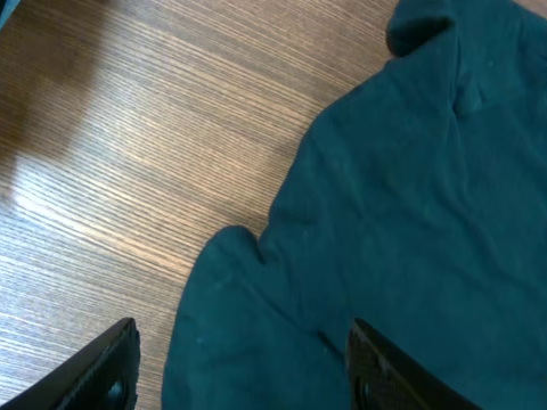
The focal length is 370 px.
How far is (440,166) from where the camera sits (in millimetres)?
269

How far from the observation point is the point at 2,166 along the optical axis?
0.198 m

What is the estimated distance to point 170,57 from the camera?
22.2 centimetres

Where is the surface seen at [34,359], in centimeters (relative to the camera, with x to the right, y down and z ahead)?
(-14.1, 9.1, 20.5)

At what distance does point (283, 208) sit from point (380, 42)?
135 mm

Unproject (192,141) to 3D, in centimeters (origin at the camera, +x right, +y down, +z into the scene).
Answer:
(-5.1, -3.9, 22.8)

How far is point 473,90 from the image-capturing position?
10.86 inches

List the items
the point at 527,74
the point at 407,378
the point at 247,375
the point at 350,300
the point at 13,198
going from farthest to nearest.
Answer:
1. the point at 527,74
2. the point at 350,300
3. the point at 247,375
4. the point at 13,198
5. the point at 407,378

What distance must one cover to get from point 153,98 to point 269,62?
0.257ft

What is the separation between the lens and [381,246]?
0.259 m

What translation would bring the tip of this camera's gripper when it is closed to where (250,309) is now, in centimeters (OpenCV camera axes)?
(-0.7, 3.1, 13.5)

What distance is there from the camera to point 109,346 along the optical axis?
0.242 ft

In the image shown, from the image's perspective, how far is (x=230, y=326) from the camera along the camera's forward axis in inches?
8.92

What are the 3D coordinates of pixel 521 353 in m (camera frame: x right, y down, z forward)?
(0.187, 0.113, 0.293)

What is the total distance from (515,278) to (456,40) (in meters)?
0.179

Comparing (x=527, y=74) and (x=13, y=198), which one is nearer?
(x=13, y=198)

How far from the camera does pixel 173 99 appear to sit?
0.224 metres

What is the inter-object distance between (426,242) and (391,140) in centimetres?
7.6

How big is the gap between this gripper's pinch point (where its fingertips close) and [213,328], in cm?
13.9

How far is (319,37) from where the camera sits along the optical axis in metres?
0.249

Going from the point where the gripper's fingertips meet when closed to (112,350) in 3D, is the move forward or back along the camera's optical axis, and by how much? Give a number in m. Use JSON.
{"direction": "back", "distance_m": 0.021}

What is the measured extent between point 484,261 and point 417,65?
15.0 centimetres

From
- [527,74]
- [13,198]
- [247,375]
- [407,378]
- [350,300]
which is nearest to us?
[407,378]

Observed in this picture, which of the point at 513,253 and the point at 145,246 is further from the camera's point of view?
the point at 513,253

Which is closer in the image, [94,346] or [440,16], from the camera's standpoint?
[94,346]

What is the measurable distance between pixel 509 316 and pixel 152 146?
286mm

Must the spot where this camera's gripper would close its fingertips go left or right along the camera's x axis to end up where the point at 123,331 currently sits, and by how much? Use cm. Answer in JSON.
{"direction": "left", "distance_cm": 2.6}
